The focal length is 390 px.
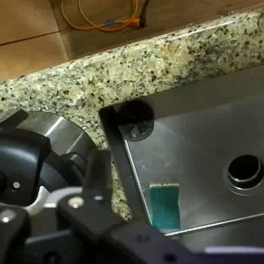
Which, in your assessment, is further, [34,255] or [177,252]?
[34,255]

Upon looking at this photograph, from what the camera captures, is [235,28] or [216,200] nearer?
[235,28]

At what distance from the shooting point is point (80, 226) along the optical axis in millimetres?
104

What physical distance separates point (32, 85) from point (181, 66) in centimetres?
27.3

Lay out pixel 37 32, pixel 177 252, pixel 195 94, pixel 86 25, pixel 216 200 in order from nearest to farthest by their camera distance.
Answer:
pixel 177 252
pixel 195 94
pixel 216 200
pixel 37 32
pixel 86 25

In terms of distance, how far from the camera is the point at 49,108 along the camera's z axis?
727 mm

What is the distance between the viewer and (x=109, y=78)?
27.45 inches

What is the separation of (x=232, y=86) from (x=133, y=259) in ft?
2.586

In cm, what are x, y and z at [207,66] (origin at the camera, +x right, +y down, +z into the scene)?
(13.0, -11.4, 66.8)

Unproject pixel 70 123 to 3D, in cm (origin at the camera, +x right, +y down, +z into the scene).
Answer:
(-11.1, -1.5, 71.1)

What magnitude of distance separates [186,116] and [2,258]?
79.3 cm

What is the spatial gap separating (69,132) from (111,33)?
2.939 feet

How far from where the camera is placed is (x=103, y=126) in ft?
2.406

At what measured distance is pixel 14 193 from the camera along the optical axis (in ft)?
1.674

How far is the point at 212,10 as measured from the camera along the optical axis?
142.6 cm

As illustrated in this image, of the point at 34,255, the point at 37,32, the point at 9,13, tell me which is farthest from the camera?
the point at 37,32

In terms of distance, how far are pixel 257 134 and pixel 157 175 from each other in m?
0.250

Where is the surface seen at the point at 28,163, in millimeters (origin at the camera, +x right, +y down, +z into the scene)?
(-132, 40, 503)

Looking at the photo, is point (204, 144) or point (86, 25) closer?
point (204, 144)

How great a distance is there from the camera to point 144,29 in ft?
4.834

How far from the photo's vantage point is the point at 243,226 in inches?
35.92

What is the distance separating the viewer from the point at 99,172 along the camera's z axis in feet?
0.448

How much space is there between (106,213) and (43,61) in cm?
113.9
